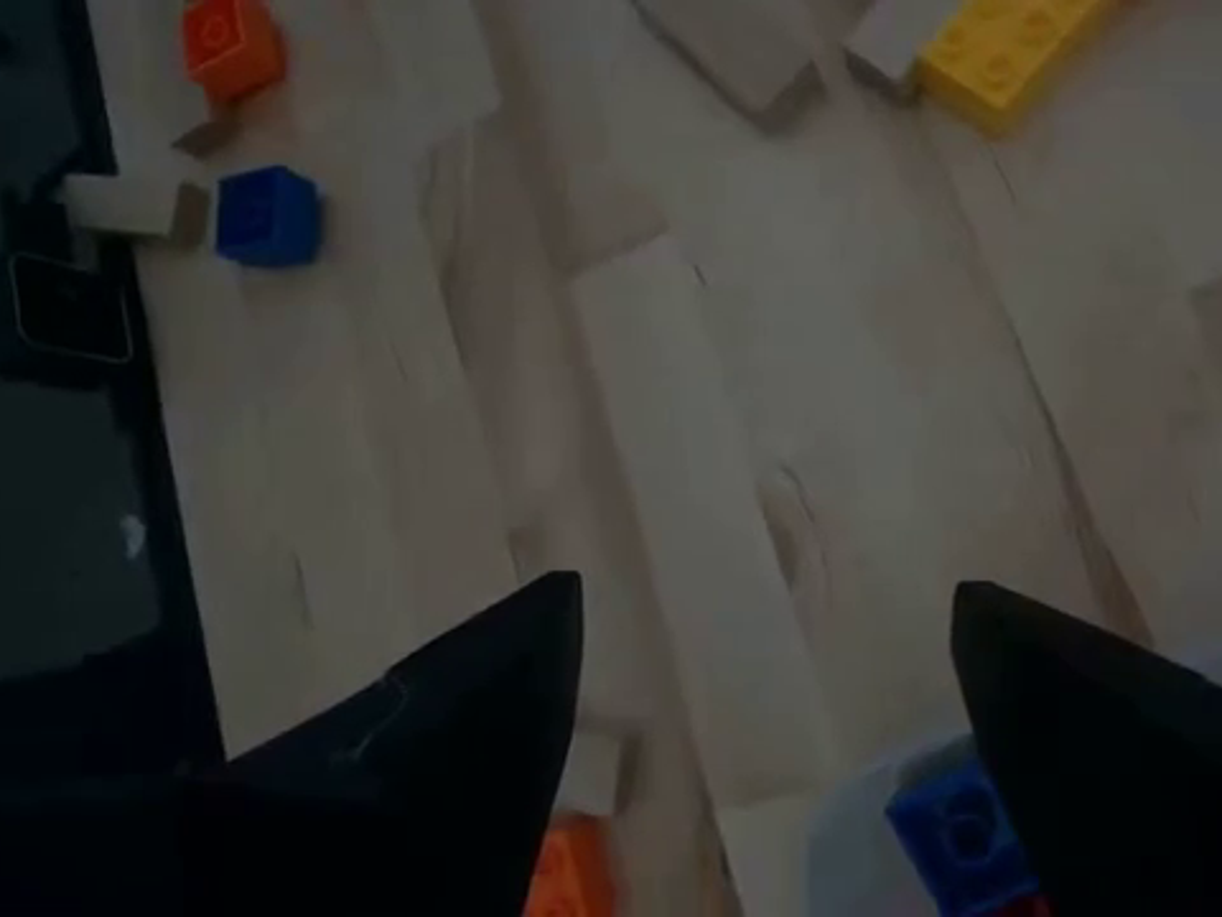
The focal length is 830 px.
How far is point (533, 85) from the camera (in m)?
0.314
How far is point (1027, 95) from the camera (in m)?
0.245
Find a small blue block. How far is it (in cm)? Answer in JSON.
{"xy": [266, 194], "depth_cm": 32.3}
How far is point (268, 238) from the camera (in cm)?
32.1
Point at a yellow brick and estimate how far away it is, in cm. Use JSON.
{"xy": [994, 54], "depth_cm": 24.0}
